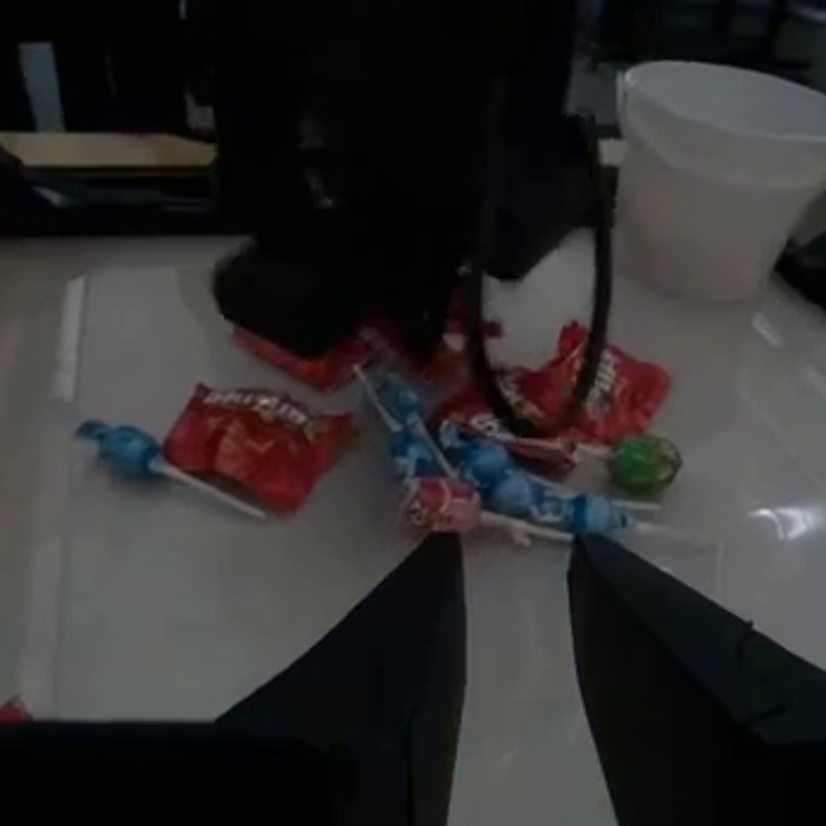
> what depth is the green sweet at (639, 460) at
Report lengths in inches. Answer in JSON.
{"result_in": 13.9}
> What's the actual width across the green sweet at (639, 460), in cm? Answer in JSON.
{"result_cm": 3.1}
